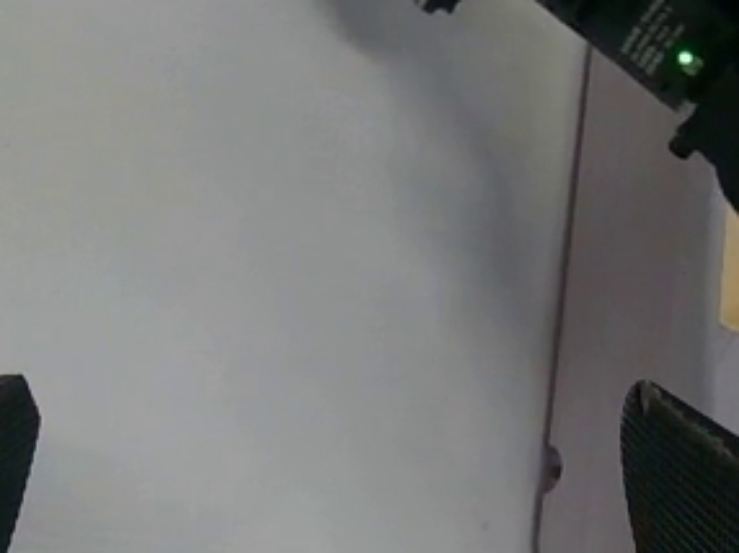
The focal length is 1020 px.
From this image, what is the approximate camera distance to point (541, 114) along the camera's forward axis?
607mm

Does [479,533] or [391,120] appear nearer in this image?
[391,120]

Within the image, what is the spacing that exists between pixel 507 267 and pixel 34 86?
0.959 ft

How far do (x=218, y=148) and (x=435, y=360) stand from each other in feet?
0.550

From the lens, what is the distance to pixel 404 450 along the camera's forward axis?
506 mm

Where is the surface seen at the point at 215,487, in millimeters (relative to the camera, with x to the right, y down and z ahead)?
(-64, 88, 421)

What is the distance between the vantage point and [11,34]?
0.366 metres

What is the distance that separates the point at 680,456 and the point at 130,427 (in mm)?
307

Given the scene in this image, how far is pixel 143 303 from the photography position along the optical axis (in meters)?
0.400

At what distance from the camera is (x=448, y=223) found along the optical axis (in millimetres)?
538

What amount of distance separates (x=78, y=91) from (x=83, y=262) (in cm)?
6.5

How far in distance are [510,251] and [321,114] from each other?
0.512 feet

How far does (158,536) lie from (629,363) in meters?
0.281

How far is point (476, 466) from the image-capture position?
1.791 feet

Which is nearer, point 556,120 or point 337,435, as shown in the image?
point 337,435

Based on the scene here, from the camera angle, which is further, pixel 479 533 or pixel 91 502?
pixel 479 533

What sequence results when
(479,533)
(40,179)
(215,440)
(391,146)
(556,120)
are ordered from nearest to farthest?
1. (40,179)
2. (215,440)
3. (391,146)
4. (479,533)
5. (556,120)

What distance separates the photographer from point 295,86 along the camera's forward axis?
1.523 ft

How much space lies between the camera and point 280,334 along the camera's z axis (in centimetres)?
45.0

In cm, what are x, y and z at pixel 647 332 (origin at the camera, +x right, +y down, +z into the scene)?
(15.0, 3.0, 54.9)

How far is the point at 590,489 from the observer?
563mm

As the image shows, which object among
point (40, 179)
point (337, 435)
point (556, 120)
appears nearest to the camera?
point (40, 179)

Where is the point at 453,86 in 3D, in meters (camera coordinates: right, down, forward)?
(0.045, -0.102, 0.547)
